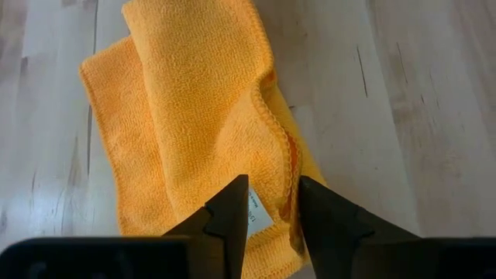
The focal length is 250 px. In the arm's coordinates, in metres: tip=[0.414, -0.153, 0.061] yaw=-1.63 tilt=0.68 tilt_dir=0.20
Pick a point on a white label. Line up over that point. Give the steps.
White label: pixel (262, 218)
Where the gripper would land: (274, 186)
Error right in the image ≈ -0.007 m
Error up in the image ≈ -0.013 m
Image right, in the arm's axes = (cos(yaw), sin(yaw)) = (cos(-1.63), sin(-1.63)) = (-0.059, -0.998)
Image up, in the arm's axes = (-sin(yaw), cos(yaw)) = (0.998, -0.059)
Move = error right · image right + error up · image up = -0.007 · (-0.059, -0.998) + (-0.013) · (0.998, -0.059) = (-0.013, 0.008) m
New position = tip + move = (0.414, -0.153) + (-0.013, 0.008) = (0.401, -0.145) m
Length of the move = √((-0.013)² + 0.008²) = 0.015 m
Already lined up (within 0.02 m)? 0.015 < 0.02, so yes
